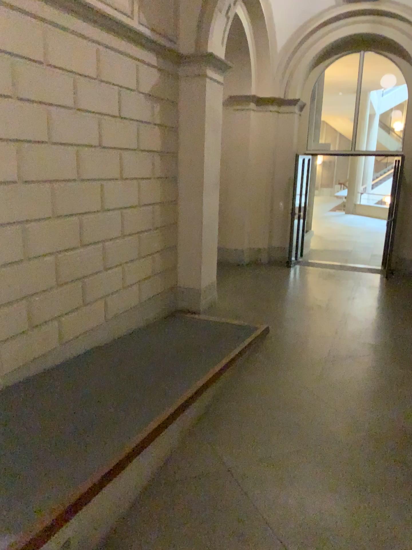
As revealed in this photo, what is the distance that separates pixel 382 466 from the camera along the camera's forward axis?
300 centimetres

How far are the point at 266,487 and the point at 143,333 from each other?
2389mm

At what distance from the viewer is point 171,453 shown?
9.96 ft

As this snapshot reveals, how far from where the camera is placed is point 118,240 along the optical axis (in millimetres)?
4543

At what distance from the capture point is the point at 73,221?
3842 mm

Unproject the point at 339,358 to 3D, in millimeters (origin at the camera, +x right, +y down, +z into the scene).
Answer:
(1330, 859, 4602)

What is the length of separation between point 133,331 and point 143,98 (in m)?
2.44

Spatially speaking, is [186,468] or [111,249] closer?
[186,468]

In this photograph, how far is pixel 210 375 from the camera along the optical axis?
3855 mm

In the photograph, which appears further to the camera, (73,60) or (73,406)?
(73,60)

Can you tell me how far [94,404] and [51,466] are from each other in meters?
0.76

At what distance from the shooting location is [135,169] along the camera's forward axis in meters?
4.71

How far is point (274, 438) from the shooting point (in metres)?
3.27

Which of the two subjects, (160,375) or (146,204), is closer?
(160,375)

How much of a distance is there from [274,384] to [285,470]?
1.17 meters

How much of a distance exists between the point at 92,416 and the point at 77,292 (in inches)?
53.2

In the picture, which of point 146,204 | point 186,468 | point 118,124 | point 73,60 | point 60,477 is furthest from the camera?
point 146,204

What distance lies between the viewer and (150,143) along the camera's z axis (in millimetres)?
4984

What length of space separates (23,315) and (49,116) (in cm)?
151

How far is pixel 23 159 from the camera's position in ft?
10.6

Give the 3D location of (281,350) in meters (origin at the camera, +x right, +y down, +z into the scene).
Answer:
(0.78, 0.80, 4.79)

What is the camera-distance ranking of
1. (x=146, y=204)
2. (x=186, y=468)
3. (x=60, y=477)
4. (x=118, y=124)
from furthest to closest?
(x=146, y=204) > (x=118, y=124) > (x=186, y=468) > (x=60, y=477)

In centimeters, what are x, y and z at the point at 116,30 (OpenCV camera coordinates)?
(-83, -222, 417)
